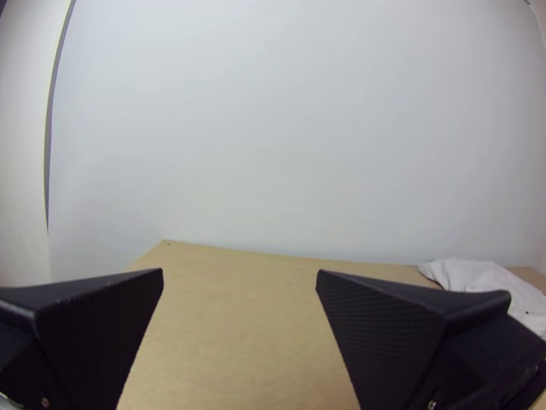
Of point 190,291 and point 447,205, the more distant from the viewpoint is point 447,205.
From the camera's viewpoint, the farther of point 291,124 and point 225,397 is point 291,124.
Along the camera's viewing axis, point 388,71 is five hundred thirty millimetres out.
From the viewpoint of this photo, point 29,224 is five hundred seventy-three millimetres away.
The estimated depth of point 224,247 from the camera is five hundred eighty-two millimetres.
